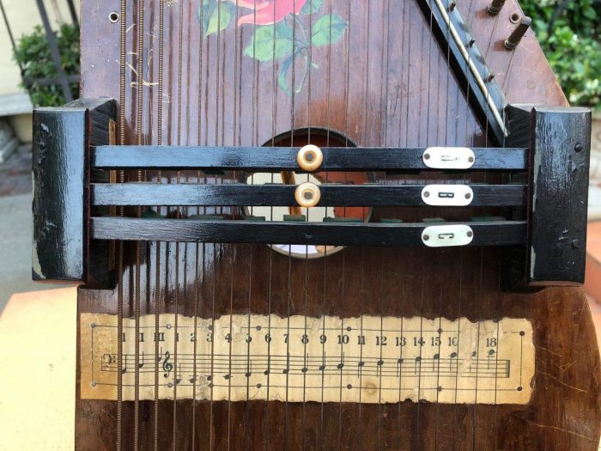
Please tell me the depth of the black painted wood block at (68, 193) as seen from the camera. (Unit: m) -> 0.462 metres from the camera.
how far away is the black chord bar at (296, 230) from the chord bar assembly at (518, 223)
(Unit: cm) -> It's about 10.9 centimetres.
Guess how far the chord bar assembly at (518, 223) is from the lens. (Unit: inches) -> It's roughly 18.7 inches from the lens.
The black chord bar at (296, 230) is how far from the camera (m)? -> Around 0.466 metres.
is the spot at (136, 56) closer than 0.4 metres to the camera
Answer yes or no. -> No
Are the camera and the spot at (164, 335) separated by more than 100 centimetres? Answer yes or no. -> No
